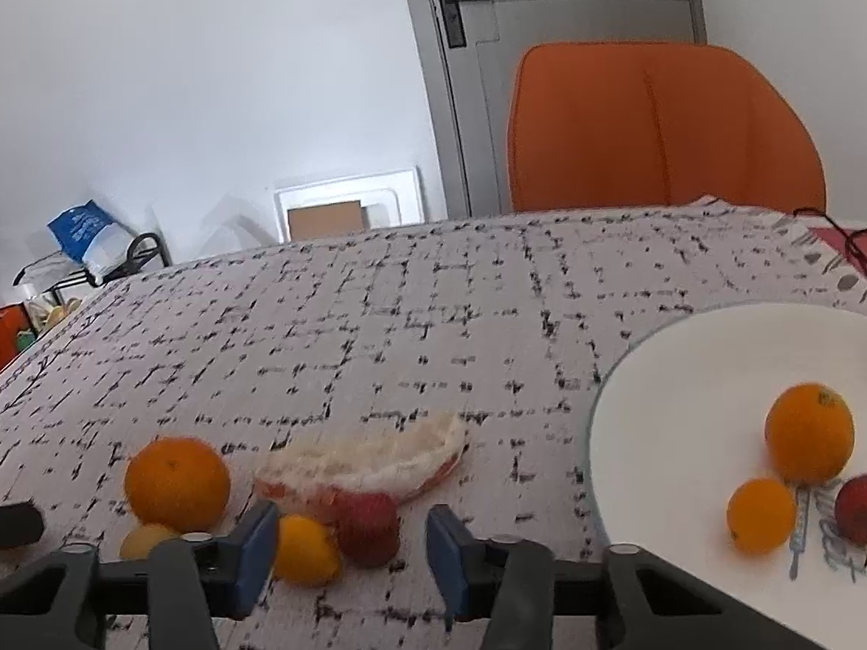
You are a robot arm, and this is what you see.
Ignore everything else; how wide is the red fruit located at <366, 519>? Measure in cm.
2.1 centimeters.

depth of the round white plate
(1) 81.7 centimeters (2) 177.1 centimeters (3) 37.7 centimeters (4) 17.4 centimeters
4

What depth does the camera see the red fruit located at <366, 519> at?
(1) 17.7 centimeters (2) 56.0 centimeters (3) 31.5 centimeters
1

Say how far the red fruit located at <366, 519> is from the round white plate located at <677, 426>.
(1) 11.7 centimeters (2) 45.2 centimeters (3) 23.0 centimeters
1

